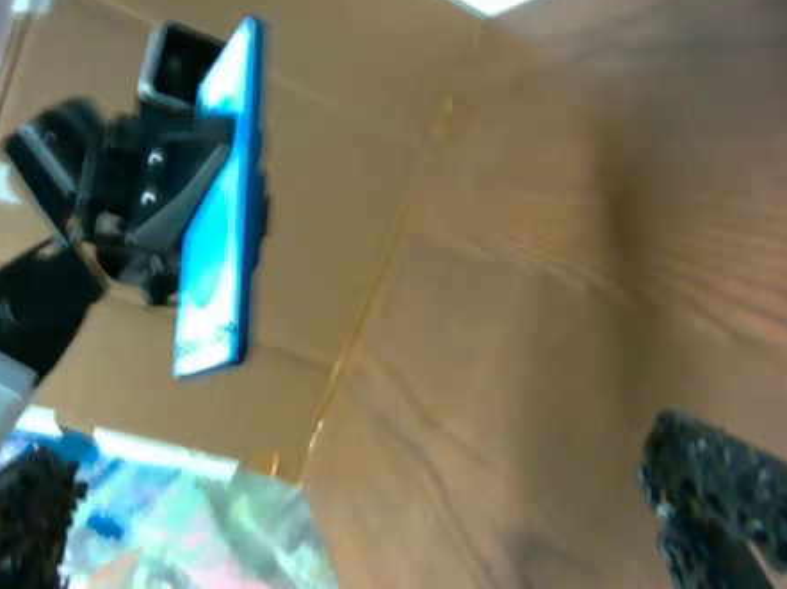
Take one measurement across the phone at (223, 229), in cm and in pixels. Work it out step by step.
Actual size ≈ 15.3 cm
Edge pixels: (209, 369), (245, 20)
Size in pixels = sqrt((245 - 209)^2 + (369 - 20)^2) = 351 px
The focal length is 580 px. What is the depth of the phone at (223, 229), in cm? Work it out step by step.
Depth = focal length * actual size / size in pixels = 580 * 15.3 / 351 = 25.3 cm
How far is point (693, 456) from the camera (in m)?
0.08
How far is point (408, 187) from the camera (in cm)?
91.6
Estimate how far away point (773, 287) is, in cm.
35.0
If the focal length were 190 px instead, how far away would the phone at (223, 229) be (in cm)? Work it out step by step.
Depth = focal length * actual size / size in pixels = 190 * 15.3 / 351 = 8.3 cm
